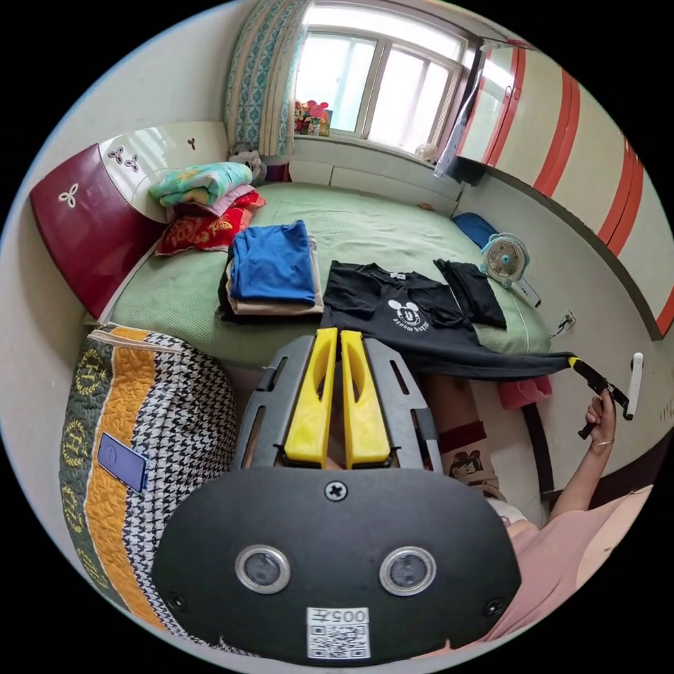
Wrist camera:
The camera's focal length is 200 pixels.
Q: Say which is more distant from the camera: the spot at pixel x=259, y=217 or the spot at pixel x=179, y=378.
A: the spot at pixel x=259, y=217
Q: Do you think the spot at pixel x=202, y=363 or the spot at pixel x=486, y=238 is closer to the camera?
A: the spot at pixel x=202, y=363
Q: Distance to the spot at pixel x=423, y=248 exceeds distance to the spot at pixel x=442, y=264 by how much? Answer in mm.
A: 134 mm
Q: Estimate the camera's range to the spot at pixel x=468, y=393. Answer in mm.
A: 558 mm
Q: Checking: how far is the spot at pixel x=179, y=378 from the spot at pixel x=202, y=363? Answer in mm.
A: 94 mm
